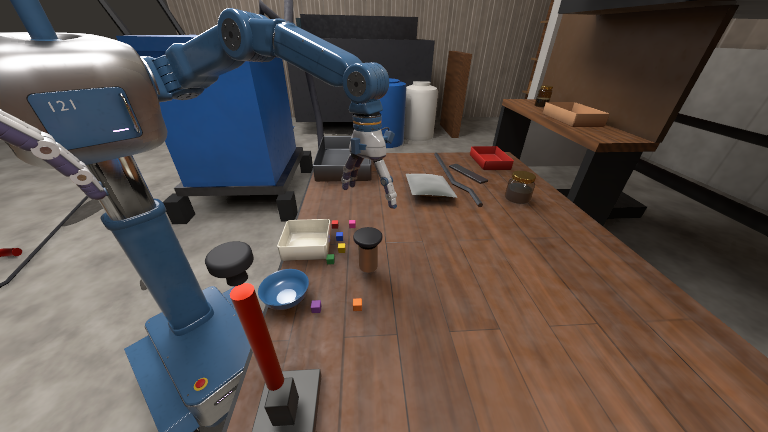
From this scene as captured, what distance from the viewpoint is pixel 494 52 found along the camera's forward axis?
519.4 cm

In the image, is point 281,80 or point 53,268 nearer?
point 53,268

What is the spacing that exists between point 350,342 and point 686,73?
1971 mm

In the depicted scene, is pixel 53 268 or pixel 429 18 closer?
pixel 53 268

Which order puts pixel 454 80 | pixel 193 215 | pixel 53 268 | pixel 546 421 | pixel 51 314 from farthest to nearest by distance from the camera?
pixel 454 80 → pixel 193 215 → pixel 53 268 → pixel 51 314 → pixel 546 421

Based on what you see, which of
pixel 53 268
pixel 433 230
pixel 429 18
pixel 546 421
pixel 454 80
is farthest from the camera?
pixel 429 18

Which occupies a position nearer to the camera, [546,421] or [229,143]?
[546,421]

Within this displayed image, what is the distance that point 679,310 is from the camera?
70.8cm

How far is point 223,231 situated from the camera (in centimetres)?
237.1

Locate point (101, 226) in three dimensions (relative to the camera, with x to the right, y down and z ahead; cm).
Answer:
(-240.6, 8.9, 240.1)

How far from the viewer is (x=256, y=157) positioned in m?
2.297

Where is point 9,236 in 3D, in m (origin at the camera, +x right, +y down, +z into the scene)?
(-3.010, 0.165, 2.266)

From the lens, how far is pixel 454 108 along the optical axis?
4439mm

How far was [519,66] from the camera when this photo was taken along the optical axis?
535.3cm

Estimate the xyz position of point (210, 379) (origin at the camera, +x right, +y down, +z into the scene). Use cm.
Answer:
(-68.4, 64.4, 111.1)

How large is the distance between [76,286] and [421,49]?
4405 millimetres

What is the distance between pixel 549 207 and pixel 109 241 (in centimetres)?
305.5

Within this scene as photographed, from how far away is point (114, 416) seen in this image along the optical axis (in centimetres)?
122.9

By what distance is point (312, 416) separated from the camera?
0.477 m

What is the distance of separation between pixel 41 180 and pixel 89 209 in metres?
1.202

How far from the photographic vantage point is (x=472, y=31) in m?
4.990

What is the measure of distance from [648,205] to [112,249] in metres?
4.829

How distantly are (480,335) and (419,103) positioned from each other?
4.016m
